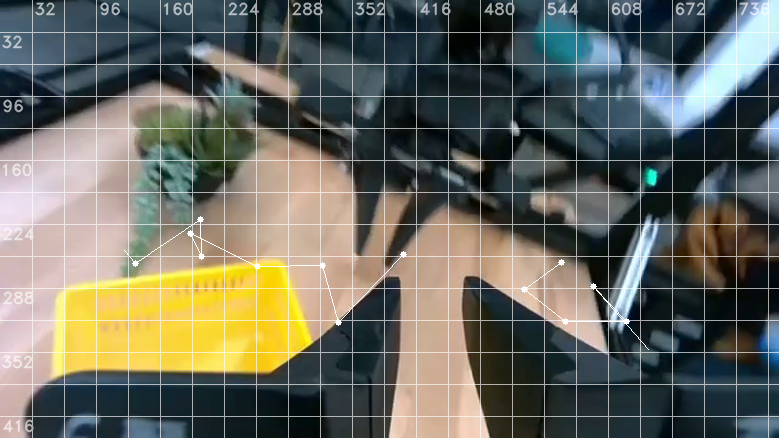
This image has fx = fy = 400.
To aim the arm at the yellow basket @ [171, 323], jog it twenty centimetres to the left and fourteen centimetres down.
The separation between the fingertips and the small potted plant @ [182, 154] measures thirty-seven centimetres.
